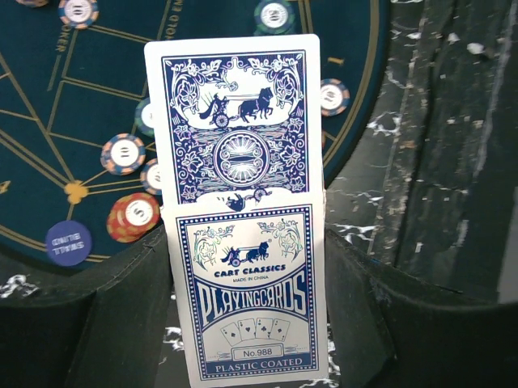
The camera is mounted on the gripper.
Q1. 3 centimeters of clearance, enough for the top card at (238, 129)?
A1. No

Q2. Range to the top card at (238, 129)? Reply in plain English.
A2. 11.9 centimeters, roughly.

